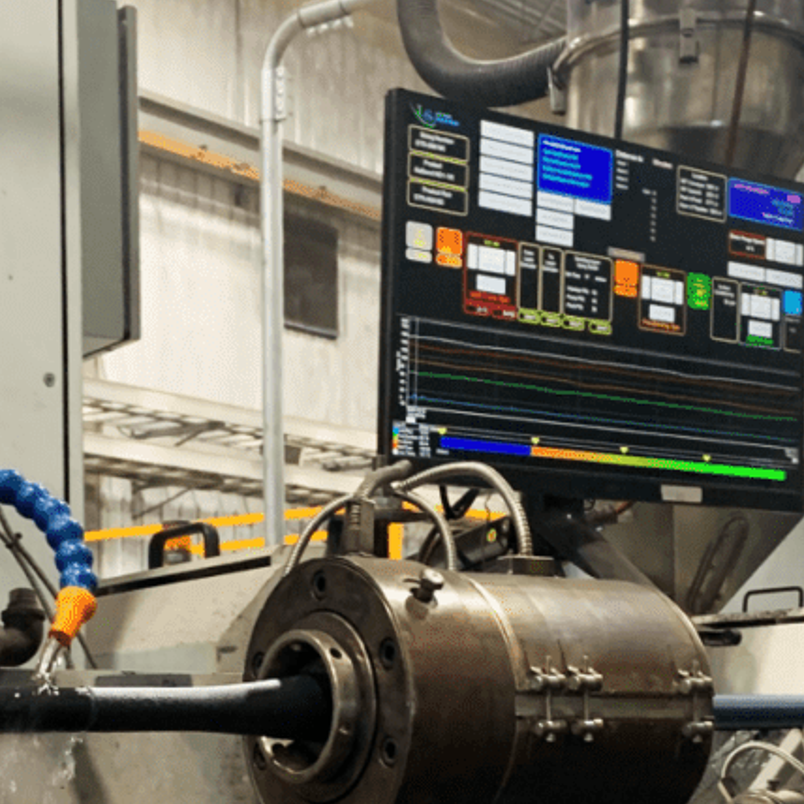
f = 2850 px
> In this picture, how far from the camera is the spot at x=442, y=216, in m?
3.74
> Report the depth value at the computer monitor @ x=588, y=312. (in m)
3.90
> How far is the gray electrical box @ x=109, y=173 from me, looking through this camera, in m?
3.39
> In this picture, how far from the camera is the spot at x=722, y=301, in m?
4.06
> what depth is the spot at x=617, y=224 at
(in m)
3.93
